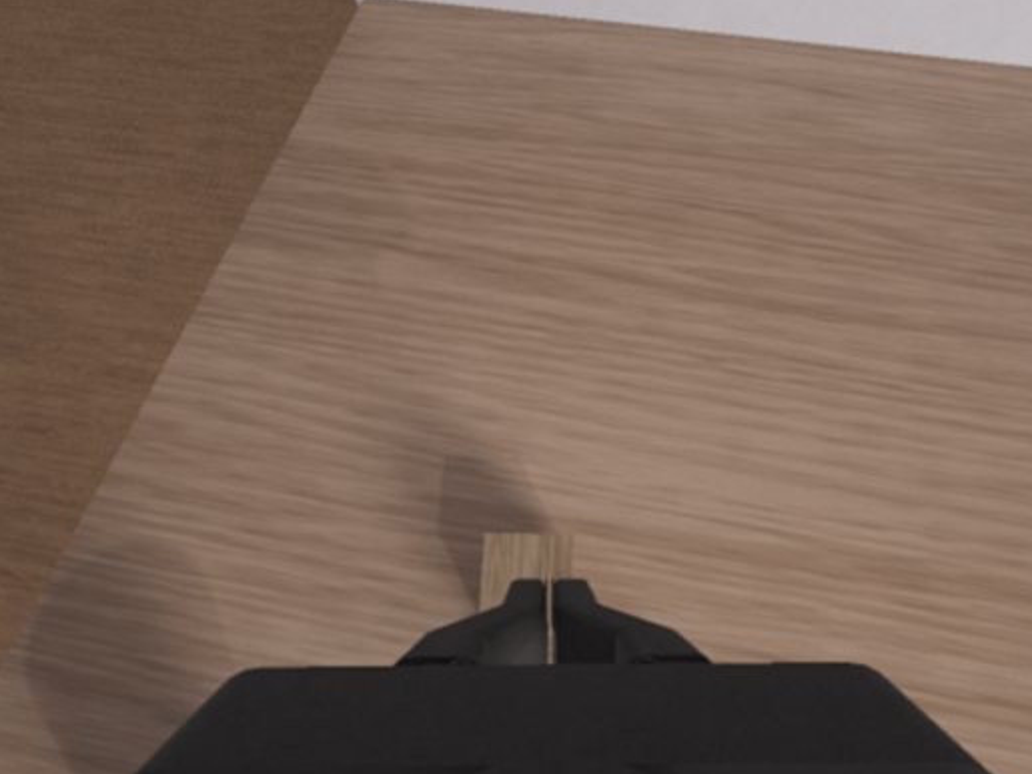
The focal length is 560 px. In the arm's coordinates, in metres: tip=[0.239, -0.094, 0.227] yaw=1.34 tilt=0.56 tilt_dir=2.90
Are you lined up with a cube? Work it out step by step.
Cube: at (522, 564)
Going straight down, the gripper lands at: (545, 652)
Error right in the picture ≈ -0.011 m
Error up in the picture ≈ 0.039 m
Picture right, in the arm's axes = (cos(yaw), sin(yaw)) = (cos(1.34), sin(1.34)) = (0.229, 0.973)
Picture up, in the arm's axes = (-sin(yaw), cos(yaw)) = (-0.973, 0.229)
Move = error right × picture right + error up × picture up = -0.011 × (0.229, 0.973) + 0.039 × (-0.973, 0.229) = (-0.040, -0.002) m
Goal = tip + move = (0.239, -0.094) + (-0.040, -0.002) = (0.199, -0.096) m
Distance to move = √((-0.040)² + (-0.002)²) = 0.040 m
Lined up (within 0.02 m)? 0.040 ≥ 0.02, so no
